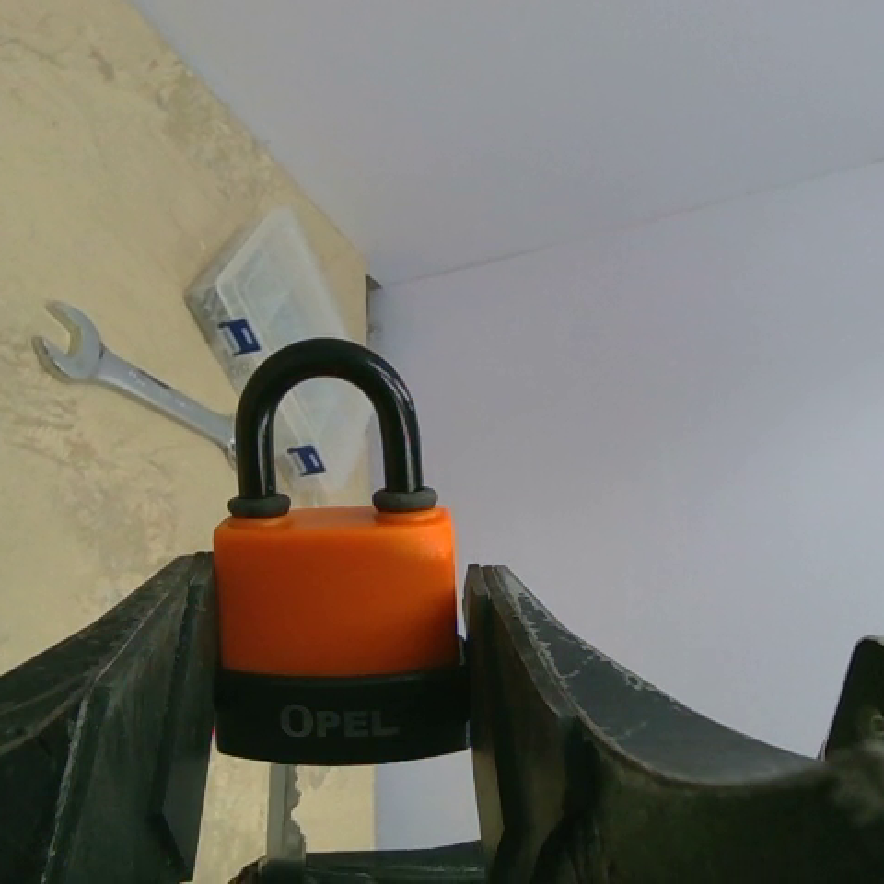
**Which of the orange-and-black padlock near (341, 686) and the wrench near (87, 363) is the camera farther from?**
The wrench.

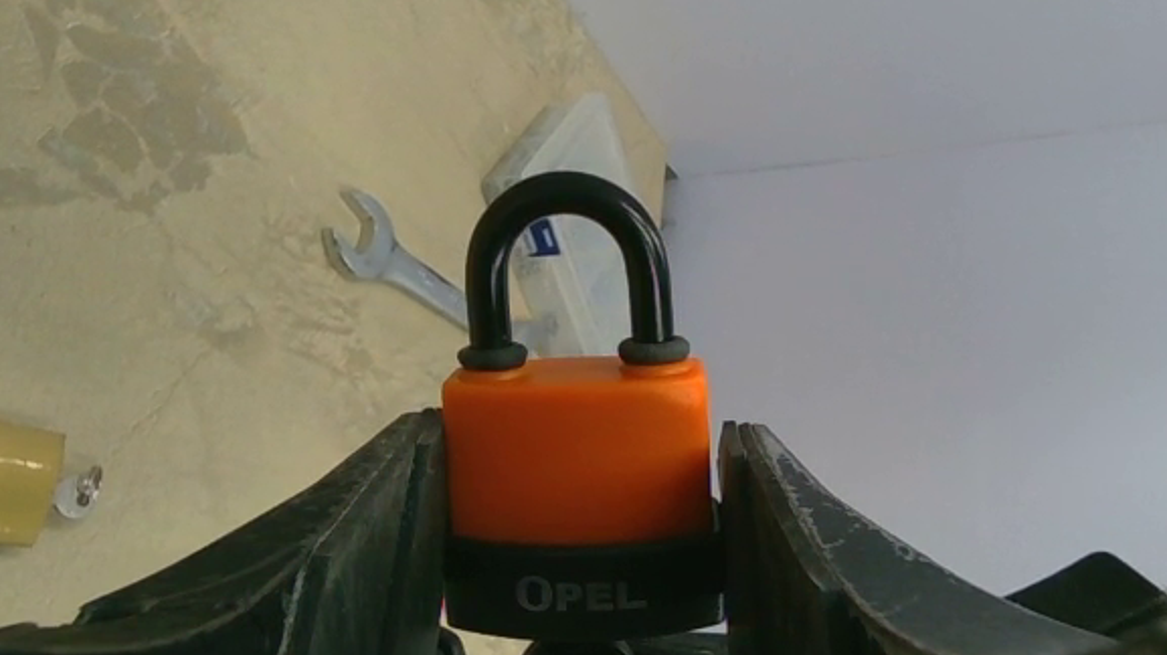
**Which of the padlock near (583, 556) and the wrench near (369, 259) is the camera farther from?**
The wrench.

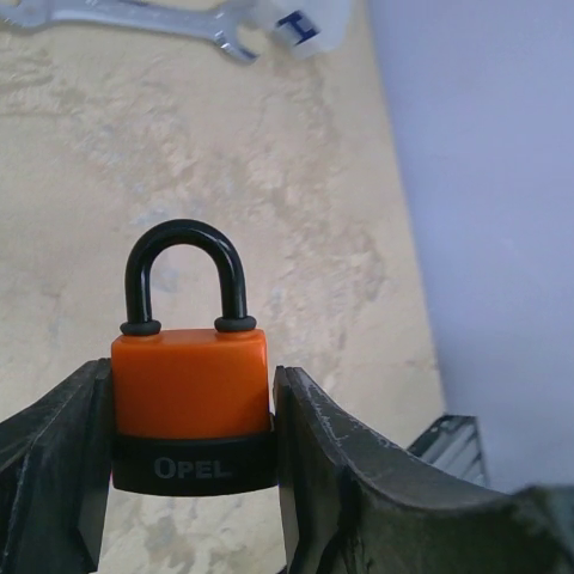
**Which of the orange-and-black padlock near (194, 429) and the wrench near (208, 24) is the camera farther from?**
The wrench.

